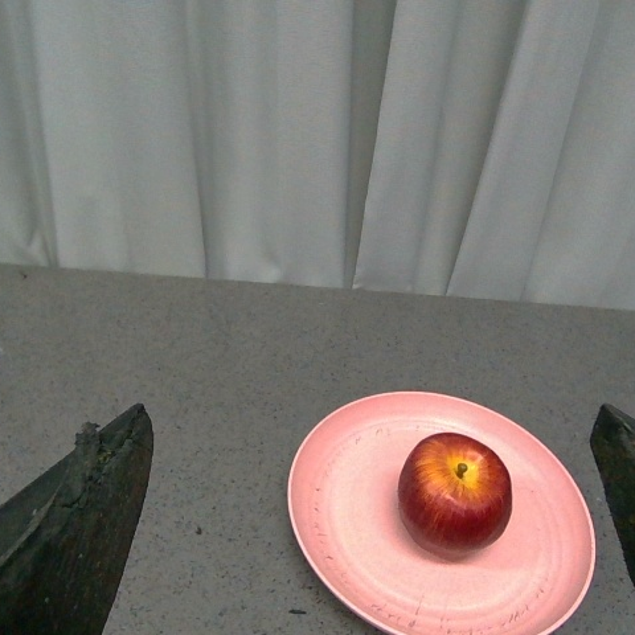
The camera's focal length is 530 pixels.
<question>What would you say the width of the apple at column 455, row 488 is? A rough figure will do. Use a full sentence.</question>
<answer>The physical width of the apple at column 455, row 488 comes out to 7 cm.</answer>
